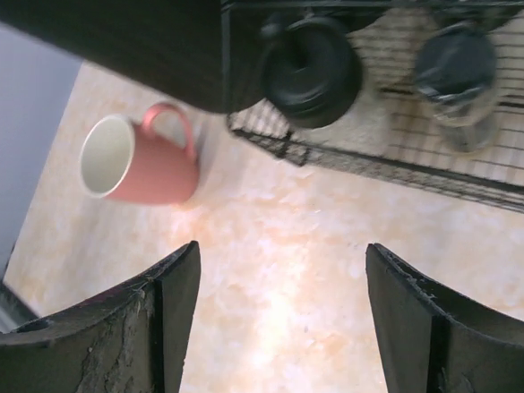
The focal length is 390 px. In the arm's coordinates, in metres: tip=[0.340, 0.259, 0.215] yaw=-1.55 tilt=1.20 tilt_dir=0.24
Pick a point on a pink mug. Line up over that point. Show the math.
Pink mug: pixel (138, 169)
Where the gripper would land: (403, 281)
Offset right in the picture: about -0.216 m
Offset up in the picture: about 0.104 m
Picture right, in the arm's axes = (cos(yaw), sin(yaw)) = (cos(-1.55), sin(-1.55)) = (0.021, -1.000)
Picture up, in the arm's axes = (-sin(yaw), cos(yaw)) = (1.000, 0.021)
Move = offset right * picture right + offset up * picture up = -0.216 * (0.021, -1.000) + 0.104 * (1.000, 0.021) = (0.099, 0.218) m
Target = tip + move = (0.340, 0.259) + (0.099, 0.218) = (0.439, 0.477) m
Distance to move = sqrt(0.099^2 + 0.218^2) = 0.239 m
Already lined up (within 0.02 m)? 0.239 >= 0.02, so no
